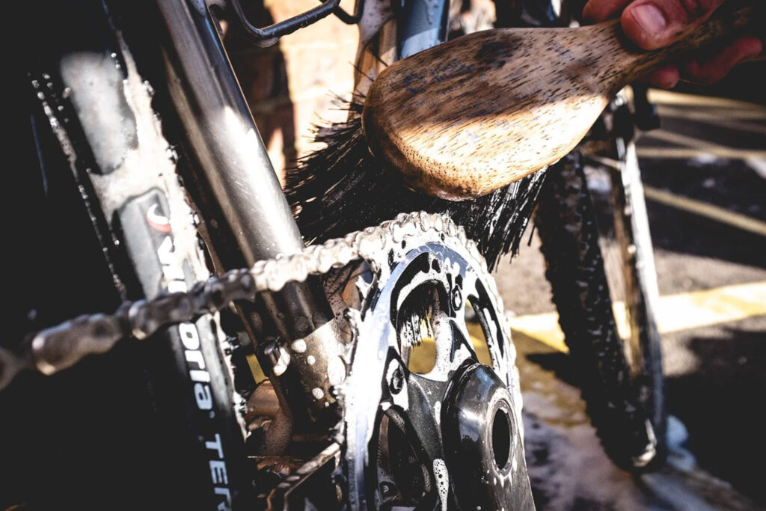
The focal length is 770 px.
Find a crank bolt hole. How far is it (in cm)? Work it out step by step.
Pixel: (501, 438)
Opposite edges: (501, 409), (501, 470)
Size in pixels = 470 - 409 = 61 px
Physical size ~ 2.5 cm
Distance = focal length * physical size / size in pixels = 770 * 2.5 / 61 = 31.6 cm
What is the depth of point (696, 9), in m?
0.289
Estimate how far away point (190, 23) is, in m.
0.253
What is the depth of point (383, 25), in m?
0.368
